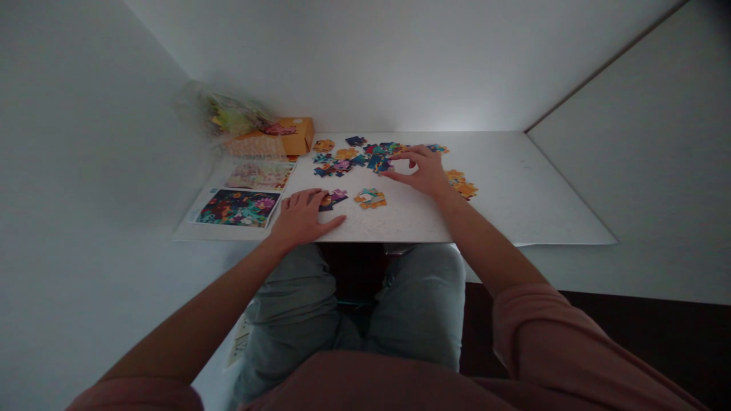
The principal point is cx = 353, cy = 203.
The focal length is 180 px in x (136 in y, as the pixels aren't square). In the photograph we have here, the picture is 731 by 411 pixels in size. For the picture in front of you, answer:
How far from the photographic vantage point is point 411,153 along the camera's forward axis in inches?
14.06

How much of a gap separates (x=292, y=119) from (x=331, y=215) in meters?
0.39

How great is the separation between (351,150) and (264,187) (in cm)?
26.7

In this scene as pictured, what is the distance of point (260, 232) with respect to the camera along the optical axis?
366mm

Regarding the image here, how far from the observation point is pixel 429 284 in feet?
1.24

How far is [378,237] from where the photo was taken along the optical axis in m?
0.36

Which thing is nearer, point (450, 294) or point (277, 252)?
point (277, 252)

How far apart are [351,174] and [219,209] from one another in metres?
0.33

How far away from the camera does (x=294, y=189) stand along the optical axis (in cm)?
42.9

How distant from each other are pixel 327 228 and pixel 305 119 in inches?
15.98

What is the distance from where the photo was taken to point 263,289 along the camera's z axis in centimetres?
37.1

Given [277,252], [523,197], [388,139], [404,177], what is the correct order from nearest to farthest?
[277,252]
[404,177]
[523,197]
[388,139]

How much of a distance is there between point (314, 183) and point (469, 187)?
373 mm

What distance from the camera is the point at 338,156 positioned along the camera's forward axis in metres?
0.49

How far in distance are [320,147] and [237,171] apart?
0.768 ft

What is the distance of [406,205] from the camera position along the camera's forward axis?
1.302 feet

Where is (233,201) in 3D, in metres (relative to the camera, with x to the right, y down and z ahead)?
(-0.281, -0.005, 0.412)

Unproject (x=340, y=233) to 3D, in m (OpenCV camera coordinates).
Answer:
(-0.029, 0.082, 0.364)

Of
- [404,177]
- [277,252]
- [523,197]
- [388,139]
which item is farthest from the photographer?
[388,139]

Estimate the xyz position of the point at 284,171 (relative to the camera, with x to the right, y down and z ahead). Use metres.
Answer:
(-0.181, -0.109, 0.461)

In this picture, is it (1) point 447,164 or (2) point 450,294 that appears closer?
(2) point 450,294

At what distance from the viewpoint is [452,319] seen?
0.36 meters

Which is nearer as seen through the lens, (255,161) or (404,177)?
(404,177)
